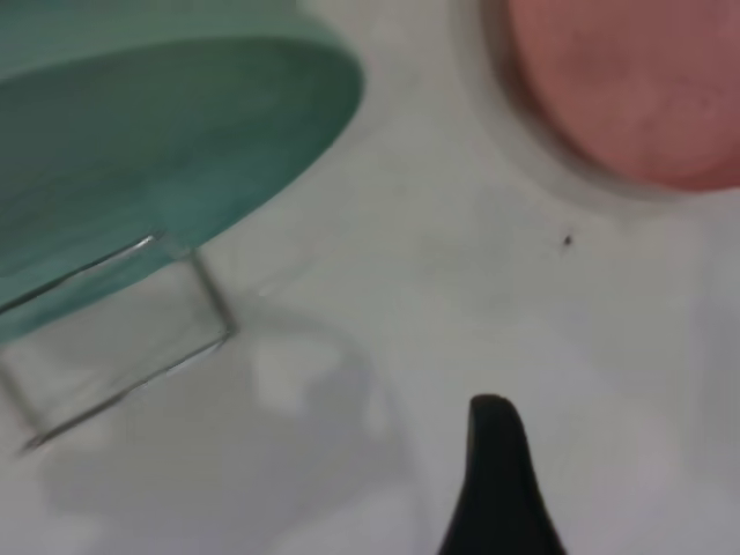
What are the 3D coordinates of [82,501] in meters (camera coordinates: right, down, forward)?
(-0.121, 0.089, 0.294)

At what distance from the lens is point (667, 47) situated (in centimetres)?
39.5

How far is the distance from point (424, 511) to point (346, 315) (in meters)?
0.100

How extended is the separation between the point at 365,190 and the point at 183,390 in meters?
0.126

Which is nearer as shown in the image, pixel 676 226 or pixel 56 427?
pixel 56 427

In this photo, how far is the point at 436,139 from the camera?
35.7 cm

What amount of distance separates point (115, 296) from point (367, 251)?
4.53 inches

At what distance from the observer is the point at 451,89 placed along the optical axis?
363mm

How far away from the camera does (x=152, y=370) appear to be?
30.8 cm

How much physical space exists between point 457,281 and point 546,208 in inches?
2.54

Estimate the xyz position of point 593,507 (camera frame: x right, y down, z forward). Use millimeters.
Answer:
(109, 112, 361)

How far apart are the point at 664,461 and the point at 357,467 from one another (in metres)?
0.167

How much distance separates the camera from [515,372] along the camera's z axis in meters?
0.356

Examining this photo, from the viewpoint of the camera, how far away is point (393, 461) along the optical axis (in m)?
0.333

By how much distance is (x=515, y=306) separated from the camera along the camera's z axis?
1.182 feet

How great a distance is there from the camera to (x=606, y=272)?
378mm

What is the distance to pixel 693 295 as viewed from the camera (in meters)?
0.392

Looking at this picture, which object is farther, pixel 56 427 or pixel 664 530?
pixel 664 530

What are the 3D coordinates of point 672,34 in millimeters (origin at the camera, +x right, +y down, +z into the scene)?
(163, -140, 397)

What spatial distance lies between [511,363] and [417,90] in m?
0.145
